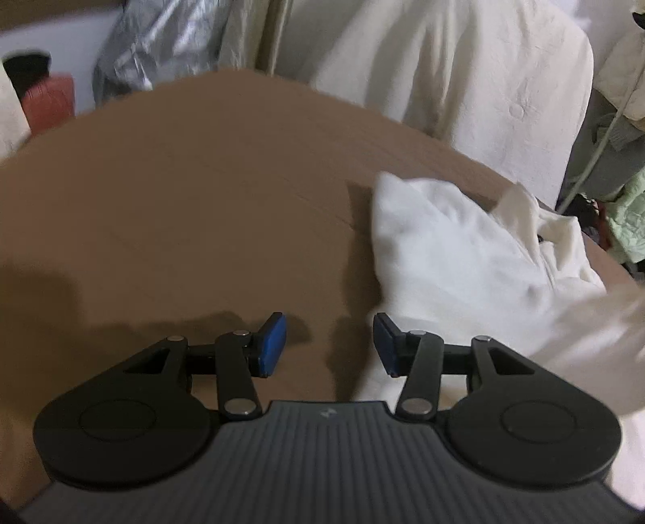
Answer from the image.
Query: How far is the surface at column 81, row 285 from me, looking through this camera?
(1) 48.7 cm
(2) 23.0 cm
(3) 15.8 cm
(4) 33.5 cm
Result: (3) 15.8 cm
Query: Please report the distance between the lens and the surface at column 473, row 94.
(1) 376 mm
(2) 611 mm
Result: (2) 611 mm
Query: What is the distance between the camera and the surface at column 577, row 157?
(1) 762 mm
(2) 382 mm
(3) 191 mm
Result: (1) 762 mm
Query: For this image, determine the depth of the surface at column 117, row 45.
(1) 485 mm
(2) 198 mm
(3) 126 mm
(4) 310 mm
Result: (1) 485 mm
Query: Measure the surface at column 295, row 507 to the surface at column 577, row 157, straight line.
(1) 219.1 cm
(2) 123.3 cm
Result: (2) 123.3 cm
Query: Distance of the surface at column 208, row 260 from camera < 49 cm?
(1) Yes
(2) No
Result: (1) Yes
